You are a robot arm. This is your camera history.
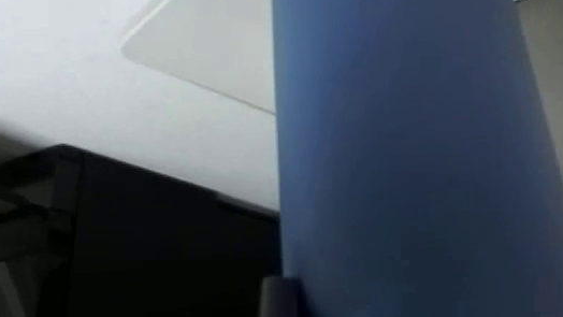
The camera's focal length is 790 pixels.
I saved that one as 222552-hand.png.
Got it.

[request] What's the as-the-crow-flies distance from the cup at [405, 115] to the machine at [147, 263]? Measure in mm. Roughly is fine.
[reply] The distance is about 333 millimeters.
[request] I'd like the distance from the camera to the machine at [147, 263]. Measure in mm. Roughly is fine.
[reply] Roughly 468 millimeters.
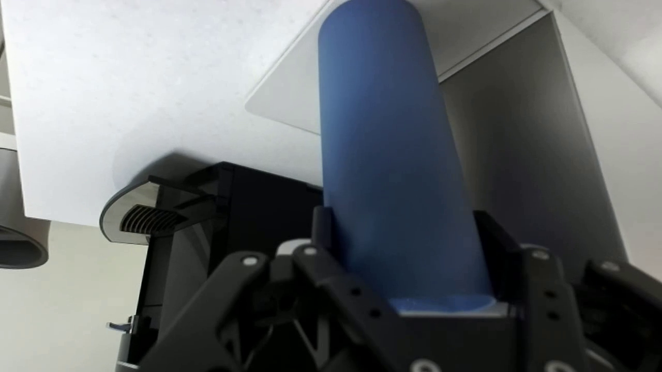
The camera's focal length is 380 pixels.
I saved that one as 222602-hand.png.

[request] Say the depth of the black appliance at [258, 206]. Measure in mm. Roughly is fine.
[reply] I'd say 420 millimeters.
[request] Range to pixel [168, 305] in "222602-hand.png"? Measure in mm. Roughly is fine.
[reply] 388 millimeters.
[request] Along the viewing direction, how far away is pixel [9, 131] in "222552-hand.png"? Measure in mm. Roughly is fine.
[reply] Close to 448 millimeters.
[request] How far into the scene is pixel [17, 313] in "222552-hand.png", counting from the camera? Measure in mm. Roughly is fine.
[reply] Close to 436 millimeters.
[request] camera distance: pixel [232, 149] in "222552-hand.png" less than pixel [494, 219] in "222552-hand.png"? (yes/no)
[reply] no
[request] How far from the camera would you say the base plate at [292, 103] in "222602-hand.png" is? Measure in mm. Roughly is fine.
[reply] 275 millimeters.
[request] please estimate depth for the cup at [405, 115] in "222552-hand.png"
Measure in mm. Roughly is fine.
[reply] Depth: 161 millimeters.
